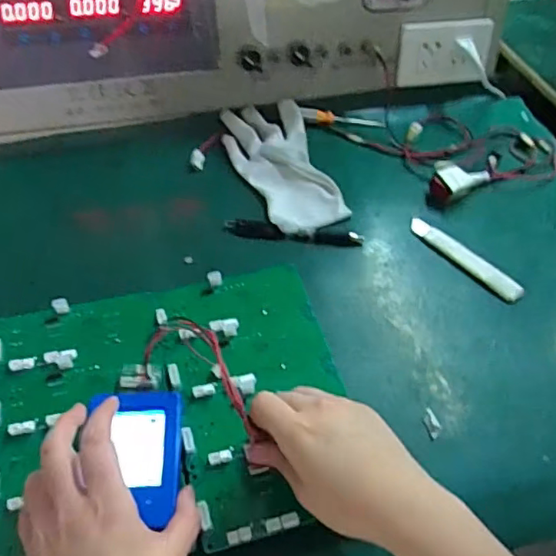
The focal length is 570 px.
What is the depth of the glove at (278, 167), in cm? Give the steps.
Edges: (247, 106), (312, 234)
Physical span ≈ 16.8 cm
Span in the image = √((312 − 247)² + (234 − 106)²) = 144 px
Depth = focal length × physical span / span in the image = 570 × 16.8 / 144 = 66.5 cm
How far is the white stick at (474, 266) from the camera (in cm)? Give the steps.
Edges: (411, 218), (520, 299)
Physical span ≈ 14.2 cm
Span in the image = √((520 − 411)² + (299 − 218)²) = 136 px
Depth = focal length × physical span / span in the image = 570 × 14.2 / 136 = 59.5 cm
